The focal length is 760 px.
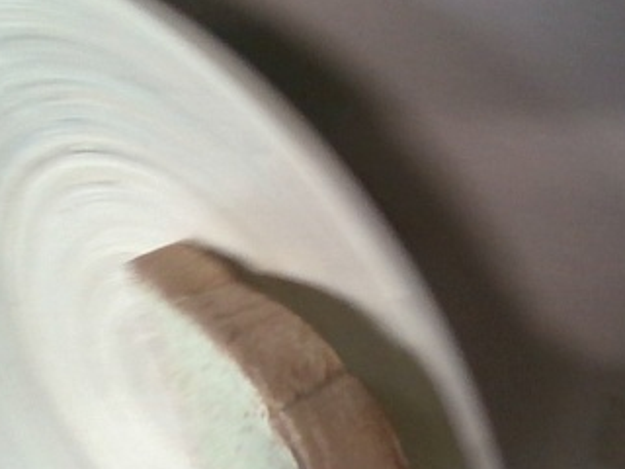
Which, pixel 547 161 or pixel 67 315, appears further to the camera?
pixel 67 315

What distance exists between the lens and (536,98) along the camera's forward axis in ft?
0.556

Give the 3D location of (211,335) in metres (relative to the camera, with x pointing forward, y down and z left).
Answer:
(0.185, 0.024, 0.023)

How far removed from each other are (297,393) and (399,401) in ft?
0.151

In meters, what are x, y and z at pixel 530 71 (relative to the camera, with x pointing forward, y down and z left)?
(0.168, -0.037, -0.049)

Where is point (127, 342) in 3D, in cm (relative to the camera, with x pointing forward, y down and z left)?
(28.9, 4.1, 6.7)

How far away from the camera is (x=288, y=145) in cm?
16.7

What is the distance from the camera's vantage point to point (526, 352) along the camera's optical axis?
193mm

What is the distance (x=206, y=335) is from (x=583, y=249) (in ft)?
0.304

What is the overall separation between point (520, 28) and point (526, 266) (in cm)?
5.7

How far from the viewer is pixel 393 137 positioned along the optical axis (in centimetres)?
19.8

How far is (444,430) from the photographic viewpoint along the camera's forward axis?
0.625ft

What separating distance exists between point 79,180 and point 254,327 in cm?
10.7

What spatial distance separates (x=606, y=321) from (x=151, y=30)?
12.5 cm

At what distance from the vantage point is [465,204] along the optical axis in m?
0.190

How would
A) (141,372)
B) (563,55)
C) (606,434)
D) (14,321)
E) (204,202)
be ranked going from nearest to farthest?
1. (563,55)
2. (606,434)
3. (204,202)
4. (141,372)
5. (14,321)

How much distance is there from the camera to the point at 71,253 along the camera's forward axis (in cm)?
28.4

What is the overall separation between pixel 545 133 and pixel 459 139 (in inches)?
0.89

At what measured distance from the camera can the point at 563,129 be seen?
0.168 meters

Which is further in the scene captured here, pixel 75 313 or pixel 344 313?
pixel 75 313

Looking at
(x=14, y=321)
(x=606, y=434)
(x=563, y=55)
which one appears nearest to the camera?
(x=563, y=55)

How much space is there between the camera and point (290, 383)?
16.3cm

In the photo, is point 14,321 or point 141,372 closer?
point 141,372
